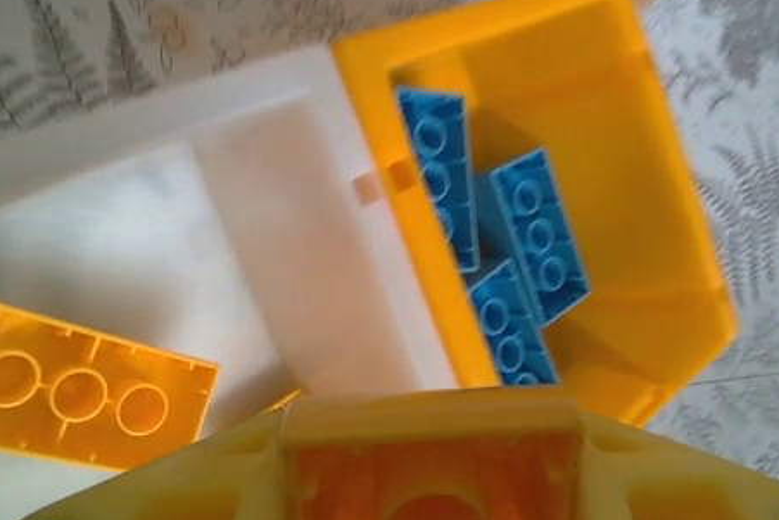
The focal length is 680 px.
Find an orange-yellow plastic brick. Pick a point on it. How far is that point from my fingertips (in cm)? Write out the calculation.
Where the fingertips would meet: at (429, 442), depth ≈ 9.4 cm
Orange-yellow plastic brick: at (21, 380), depth ≈ 15.8 cm
Ahead = object depth - fingertip depth = 15.8 - 9.4 = 6.4 cm
Right of the fingertips ≈ -9.6 cm
Down from the fingertips ≈ 0.9 cm
Straight-line distance = √(ahead² + right² + down²) = √(6.4² + (-9.6)² + 0.9²) = 11.6 cm
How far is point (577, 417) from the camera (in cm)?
7.7
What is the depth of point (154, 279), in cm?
19.9
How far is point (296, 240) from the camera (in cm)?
17.9
